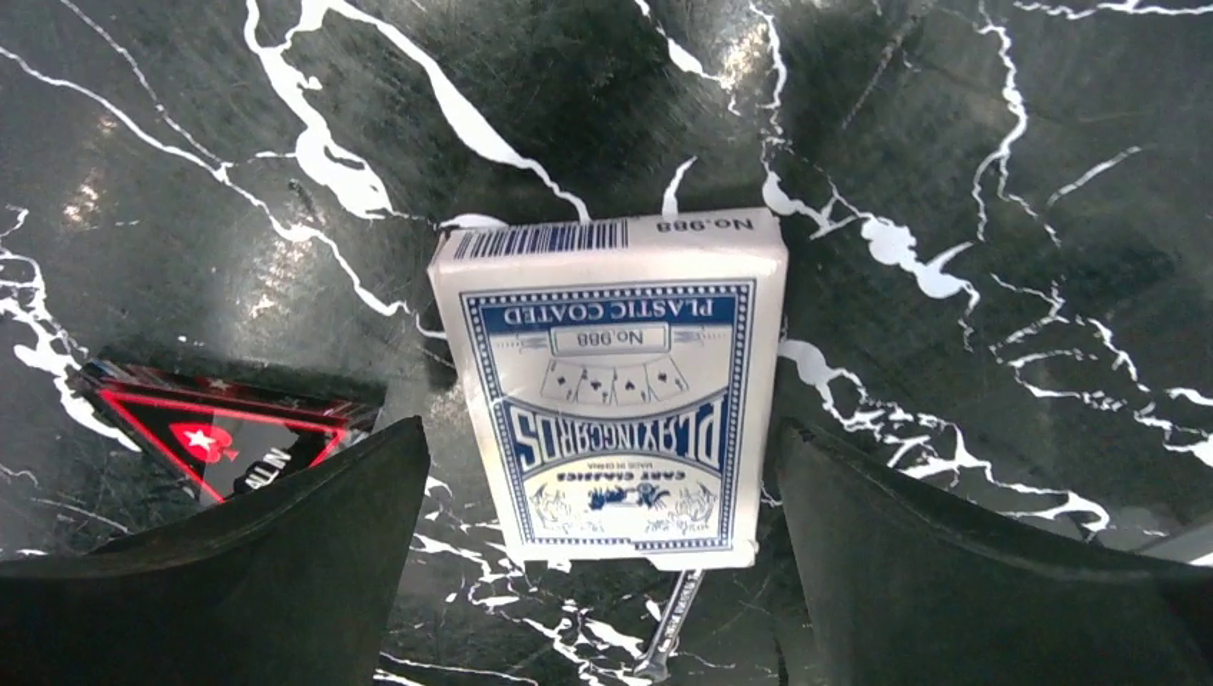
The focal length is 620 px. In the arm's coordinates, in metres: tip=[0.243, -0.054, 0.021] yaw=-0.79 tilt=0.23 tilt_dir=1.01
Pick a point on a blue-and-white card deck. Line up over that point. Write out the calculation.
Blue-and-white card deck: pixel (618, 386)
Where the gripper would land: (599, 428)
Offset right in the image ≈ 0.005 m
Offset up in the image ≈ 0.022 m
Image right, in the arm's axes = (cos(yaw), sin(yaw)) = (cos(-0.79), sin(-0.79)) = (0.704, -0.710)
Image up, in the arm's axes = (-sin(yaw), cos(yaw)) = (0.710, 0.704)
Move = offset right · image right + offset up · image up = 0.005 · (0.704, -0.710) + 0.022 · (0.710, 0.704) = (0.019, 0.012) m
Goal = tip + move = (0.243, -0.054) + (0.019, 0.012) = (0.262, -0.042) m
Distance to move = √(0.019² + 0.012²) = 0.022 m
Lined up before the move (within 0.02 m)? 0.022 ≥ 0.02, so no
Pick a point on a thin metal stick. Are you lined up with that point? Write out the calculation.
Thin metal stick: pixel (673, 622)
Where the gripper would land: (599, 428)
Offset right in the image ≈ 0.027 m
Offset up in the image ≈ -0.108 m
Image right, in the arm's axes = (cos(yaw), sin(yaw)) = (cos(-0.79), sin(-0.79)) = (0.704, -0.710)
Image up, in the arm's axes = (-sin(yaw), cos(yaw)) = (0.710, 0.704)
Move = offset right · image right + offset up · image up = 0.027 · (0.704, -0.710) + (-0.108) · (0.710, 0.704) = (-0.058, -0.095) m
Goal = tip + move = (0.243, -0.054) + (-0.058, -0.095) = (0.185, -0.149) m
Distance to move = √((-0.058)² + (-0.095)²) = 0.111 m
Lined up (within 0.02 m)? 0.111 ≥ 0.02, so no
